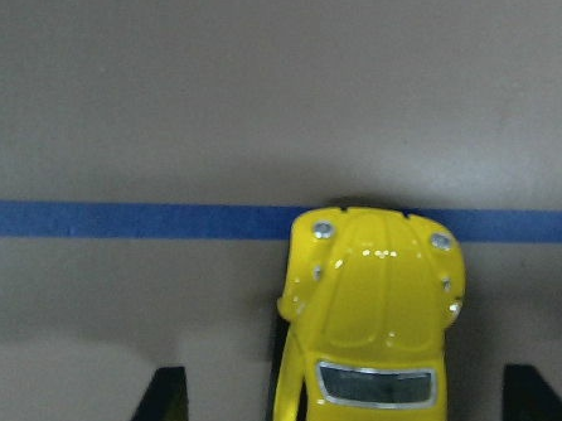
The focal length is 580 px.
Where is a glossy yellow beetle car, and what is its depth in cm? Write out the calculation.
Location: (373, 288)
Opposite edges: (285, 335), (443, 353)
Size in pixels = sqrt((443 - 285)^2 + (353 - 335)^2) = 159 px
Actual size ≈ 4.1 cm
Depth = focal length * actual size / size in pixels = 580 * 4.1 / 159 = 15.0 cm
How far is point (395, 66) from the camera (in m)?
0.167
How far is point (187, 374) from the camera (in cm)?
17.4
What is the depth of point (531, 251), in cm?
18.1
